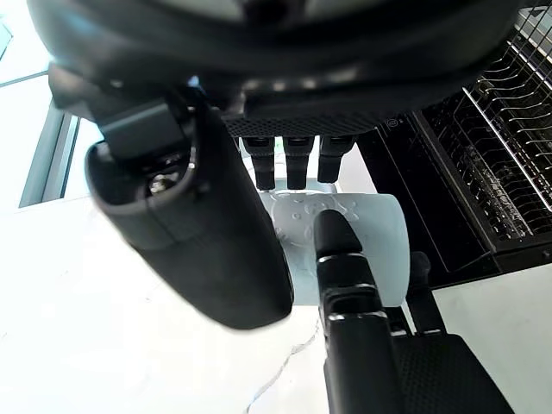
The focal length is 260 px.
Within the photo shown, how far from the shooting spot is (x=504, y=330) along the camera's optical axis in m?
0.243

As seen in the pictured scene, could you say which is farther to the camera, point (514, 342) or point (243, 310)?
point (514, 342)

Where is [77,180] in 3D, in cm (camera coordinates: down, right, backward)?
(-14.2, -91.4, -118.6)

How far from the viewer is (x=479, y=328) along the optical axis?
0.246 metres

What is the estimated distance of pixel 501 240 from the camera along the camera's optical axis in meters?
0.295

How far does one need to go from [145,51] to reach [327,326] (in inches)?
3.64

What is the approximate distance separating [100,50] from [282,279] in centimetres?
6.4

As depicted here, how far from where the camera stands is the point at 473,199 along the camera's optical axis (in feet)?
1.043

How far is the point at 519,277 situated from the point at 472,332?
0.082 m

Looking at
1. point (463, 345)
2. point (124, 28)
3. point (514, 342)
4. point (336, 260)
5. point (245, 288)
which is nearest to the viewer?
point (124, 28)

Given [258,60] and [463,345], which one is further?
[463,345]

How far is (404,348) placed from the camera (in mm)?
148

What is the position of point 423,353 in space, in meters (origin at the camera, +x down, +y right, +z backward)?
(0.078, 0.079, -0.143)

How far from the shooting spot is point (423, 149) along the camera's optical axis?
38.1 cm

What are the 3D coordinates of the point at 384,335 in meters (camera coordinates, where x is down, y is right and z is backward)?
(0.043, 0.036, -0.090)

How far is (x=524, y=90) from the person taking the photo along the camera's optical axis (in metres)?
0.401

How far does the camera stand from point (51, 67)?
45mm

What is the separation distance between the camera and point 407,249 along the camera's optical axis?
14.3cm

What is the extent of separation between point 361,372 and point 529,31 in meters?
0.643

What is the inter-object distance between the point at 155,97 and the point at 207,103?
1.1cm

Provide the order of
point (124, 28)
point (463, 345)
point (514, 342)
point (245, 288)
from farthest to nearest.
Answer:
point (514, 342) > point (463, 345) > point (245, 288) > point (124, 28)

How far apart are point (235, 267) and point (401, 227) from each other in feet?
0.373

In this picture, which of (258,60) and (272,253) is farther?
(272,253)
